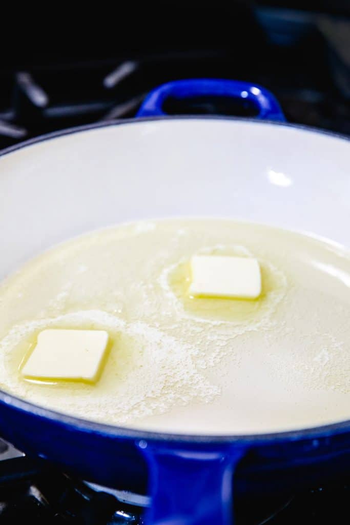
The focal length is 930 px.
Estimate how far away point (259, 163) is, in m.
0.600
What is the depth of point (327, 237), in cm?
57.3
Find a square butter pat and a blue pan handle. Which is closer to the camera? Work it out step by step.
Square butter pat: pixel (67, 355), depth ≈ 44.9 cm
Blue pan handle: pixel (213, 90), depth ≈ 59.5 cm
Depths: 44.9 < 59.5
Answer: square butter pat
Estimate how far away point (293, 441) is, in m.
0.334
